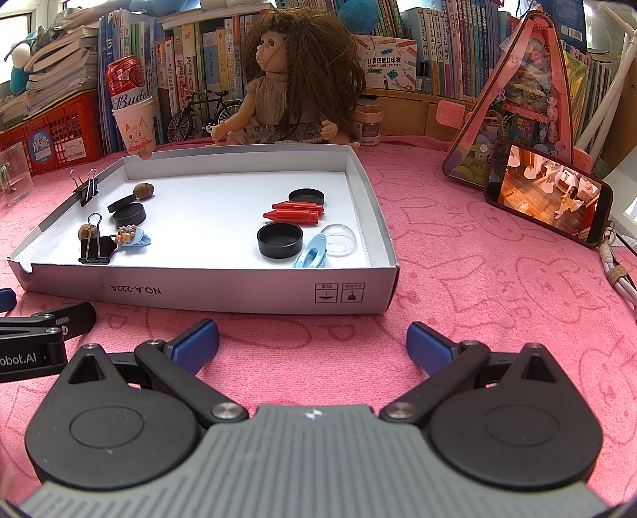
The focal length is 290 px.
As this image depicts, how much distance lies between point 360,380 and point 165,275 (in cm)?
11.6

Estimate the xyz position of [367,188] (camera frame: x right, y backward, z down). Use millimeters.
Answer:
(43, -239, -53)

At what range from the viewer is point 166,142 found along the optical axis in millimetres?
491

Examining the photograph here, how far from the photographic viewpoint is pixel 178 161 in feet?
1.086

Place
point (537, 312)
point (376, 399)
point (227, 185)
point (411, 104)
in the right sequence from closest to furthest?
point (376, 399)
point (537, 312)
point (227, 185)
point (411, 104)

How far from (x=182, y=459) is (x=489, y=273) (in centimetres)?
22.7

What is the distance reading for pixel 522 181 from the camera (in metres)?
0.270

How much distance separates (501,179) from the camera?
11.15 inches

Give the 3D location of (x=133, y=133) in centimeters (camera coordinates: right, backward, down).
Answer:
(-30.8, -40.6, -20.4)

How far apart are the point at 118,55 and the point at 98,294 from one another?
0.494 m

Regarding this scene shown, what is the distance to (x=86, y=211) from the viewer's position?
0.253 meters

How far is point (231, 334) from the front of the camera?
156 millimetres

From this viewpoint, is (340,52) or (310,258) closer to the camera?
(310,258)

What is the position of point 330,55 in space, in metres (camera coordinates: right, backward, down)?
(0.020, -0.320, -0.253)

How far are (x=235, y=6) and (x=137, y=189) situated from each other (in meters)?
0.387

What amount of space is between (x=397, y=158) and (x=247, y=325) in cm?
33.5

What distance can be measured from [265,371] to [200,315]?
5.5cm

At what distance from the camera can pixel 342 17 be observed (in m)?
0.373

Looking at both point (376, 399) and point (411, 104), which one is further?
point (411, 104)

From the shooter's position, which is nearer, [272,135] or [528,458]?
[528,458]

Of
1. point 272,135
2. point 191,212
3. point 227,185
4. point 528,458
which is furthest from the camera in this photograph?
point 272,135

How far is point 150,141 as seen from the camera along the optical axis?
17.32 inches

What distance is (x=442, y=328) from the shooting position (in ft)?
0.528
